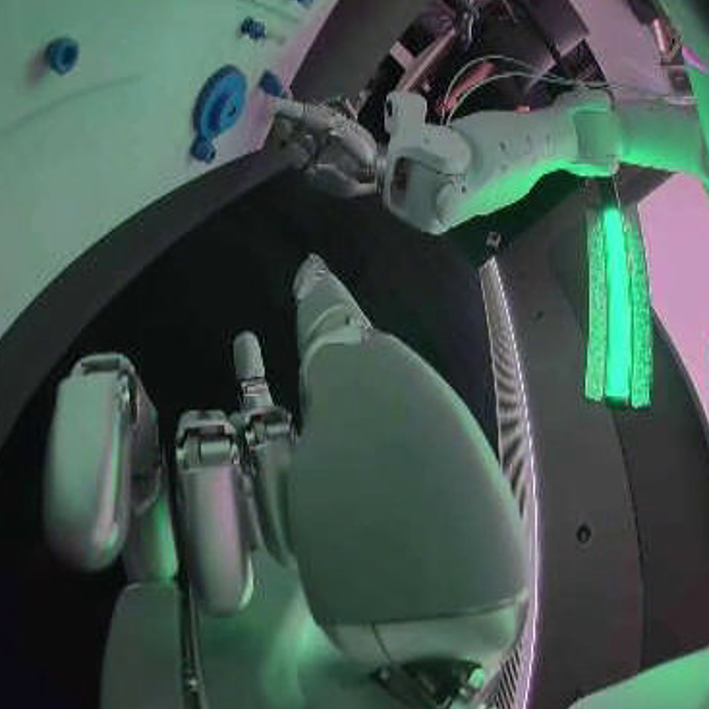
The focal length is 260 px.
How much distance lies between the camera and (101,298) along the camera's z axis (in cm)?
19.3

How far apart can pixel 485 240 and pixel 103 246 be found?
284.1 centimetres

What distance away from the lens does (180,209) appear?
0.269 m

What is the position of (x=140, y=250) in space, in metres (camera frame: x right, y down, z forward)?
(-0.241, -0.104, 0.227)

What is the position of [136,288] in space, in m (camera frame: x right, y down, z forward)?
(-0.266, -0.073, 0.247)

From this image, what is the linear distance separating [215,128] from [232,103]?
2.5 cm

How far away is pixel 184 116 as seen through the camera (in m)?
0.159

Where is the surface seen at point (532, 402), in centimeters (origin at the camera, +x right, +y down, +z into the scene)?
(113.1, 21.6, 143.9)

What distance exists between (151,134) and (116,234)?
0.091m

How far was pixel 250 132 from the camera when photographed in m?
0.282

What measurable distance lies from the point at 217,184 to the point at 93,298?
222mm

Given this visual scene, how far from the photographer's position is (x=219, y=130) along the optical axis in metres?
0.193

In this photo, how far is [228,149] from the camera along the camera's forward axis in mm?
265

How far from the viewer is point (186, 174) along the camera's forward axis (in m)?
0.216

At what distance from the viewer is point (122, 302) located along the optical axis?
23.1 cm

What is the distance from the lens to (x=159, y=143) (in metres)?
0.152
